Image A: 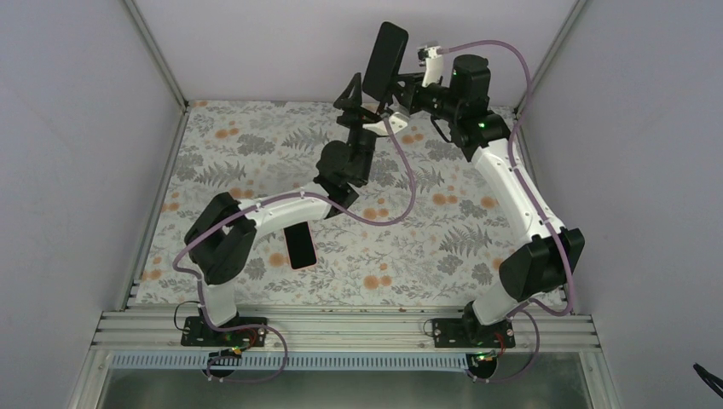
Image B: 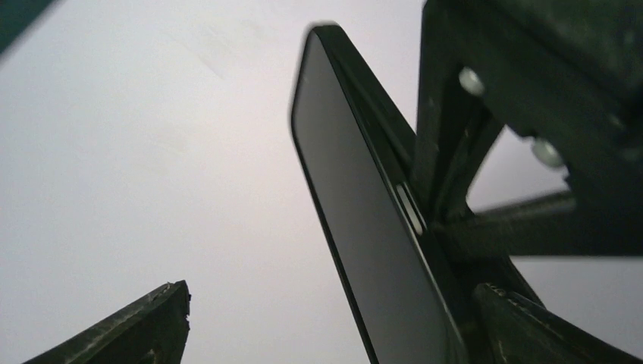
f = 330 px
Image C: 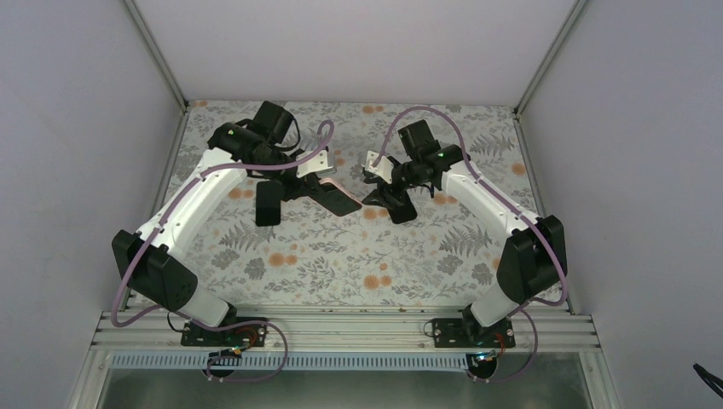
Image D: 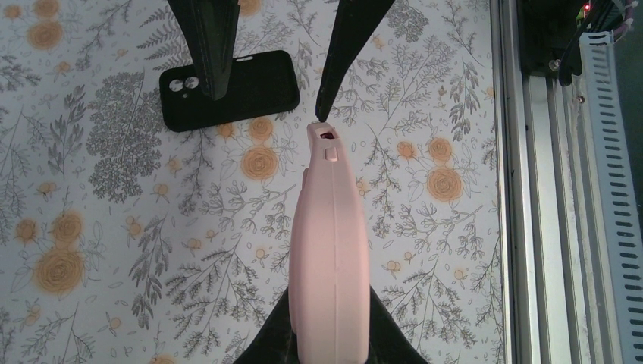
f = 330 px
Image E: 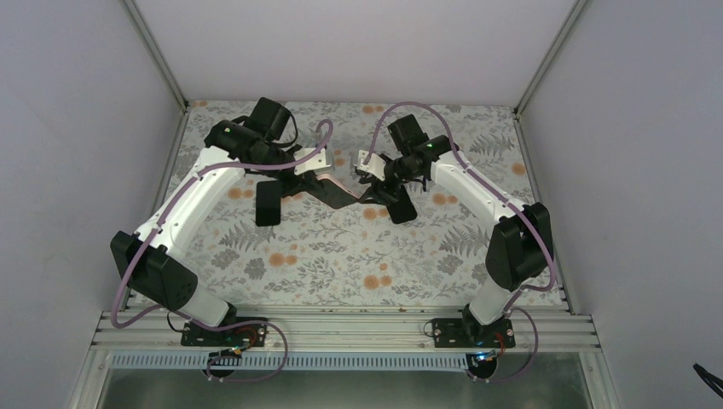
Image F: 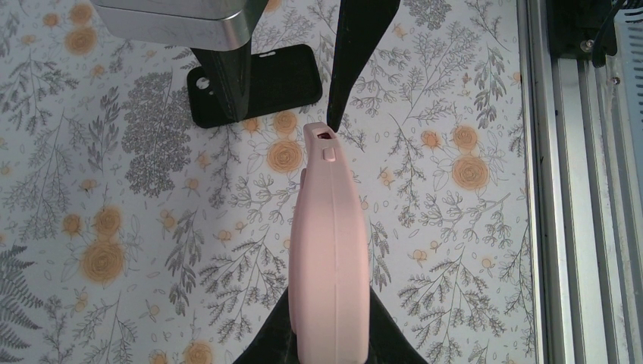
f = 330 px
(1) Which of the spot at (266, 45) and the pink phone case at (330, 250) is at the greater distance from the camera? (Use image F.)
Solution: spot at (266, 45)
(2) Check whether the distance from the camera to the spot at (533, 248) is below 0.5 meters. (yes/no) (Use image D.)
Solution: yes
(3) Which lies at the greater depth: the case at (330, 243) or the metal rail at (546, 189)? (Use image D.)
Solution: metal rail
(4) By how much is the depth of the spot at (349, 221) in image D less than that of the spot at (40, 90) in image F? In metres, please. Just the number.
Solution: 0.327
